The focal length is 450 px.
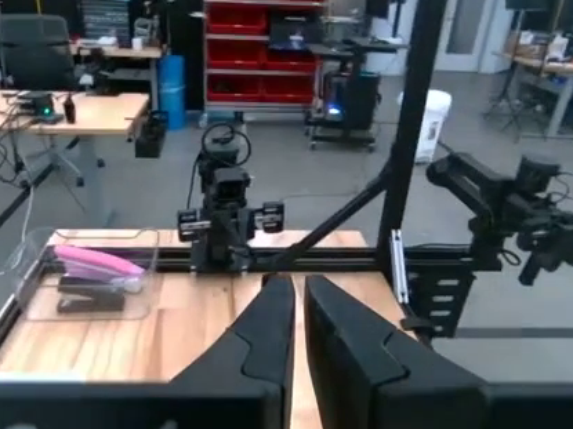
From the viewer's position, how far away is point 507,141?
4987mm

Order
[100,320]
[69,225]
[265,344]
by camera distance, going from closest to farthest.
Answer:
[265,344] < [100,320] < [69,225]

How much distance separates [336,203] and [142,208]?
4.531ft

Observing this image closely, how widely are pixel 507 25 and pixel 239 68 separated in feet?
11.251

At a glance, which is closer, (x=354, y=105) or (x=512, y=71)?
(x=354, y=105)

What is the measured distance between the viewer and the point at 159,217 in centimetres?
297.6

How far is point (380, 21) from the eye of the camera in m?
4.263

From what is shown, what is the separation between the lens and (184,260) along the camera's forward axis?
0.967 meters

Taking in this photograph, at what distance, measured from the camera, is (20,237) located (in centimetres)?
260.2

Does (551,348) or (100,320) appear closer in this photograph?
(100,320)

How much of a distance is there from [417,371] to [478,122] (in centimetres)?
596.3

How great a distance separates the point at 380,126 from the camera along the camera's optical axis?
5.050 meters

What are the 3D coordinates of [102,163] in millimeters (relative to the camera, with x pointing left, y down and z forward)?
(1581, -439, 3753)

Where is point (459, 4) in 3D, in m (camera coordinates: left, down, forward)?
(-2.081, -2.541, 5.535)

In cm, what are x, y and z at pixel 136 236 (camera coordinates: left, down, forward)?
(36.4, 5.3, 105.8)

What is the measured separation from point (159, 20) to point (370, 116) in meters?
2.352

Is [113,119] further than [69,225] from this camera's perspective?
No

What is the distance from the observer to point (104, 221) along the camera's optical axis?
280.8cm

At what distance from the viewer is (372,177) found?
380.0cm

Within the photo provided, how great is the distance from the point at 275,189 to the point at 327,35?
2.016 m

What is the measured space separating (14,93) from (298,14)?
3116 millimetres

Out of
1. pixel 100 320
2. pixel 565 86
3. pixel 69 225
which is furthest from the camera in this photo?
pixel 565 86

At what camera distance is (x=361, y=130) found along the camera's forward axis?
4.558 m
